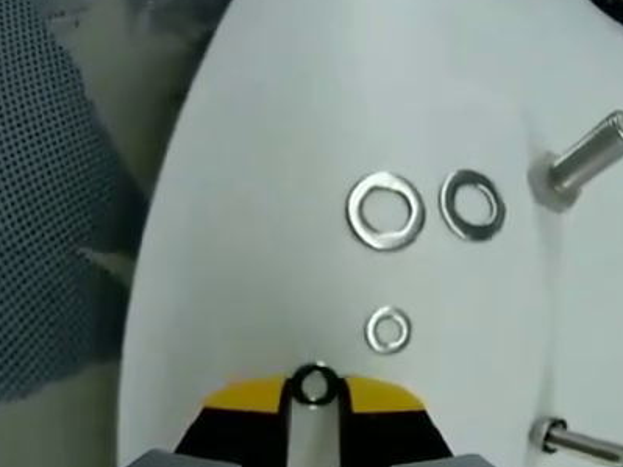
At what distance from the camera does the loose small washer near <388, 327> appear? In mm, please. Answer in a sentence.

The loose small washer near <388, 327> is at a depth of 128 mm.

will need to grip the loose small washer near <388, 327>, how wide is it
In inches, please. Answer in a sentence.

From the image, the width of the loose small washer near <388, 327> is estimated at 0.8 in.

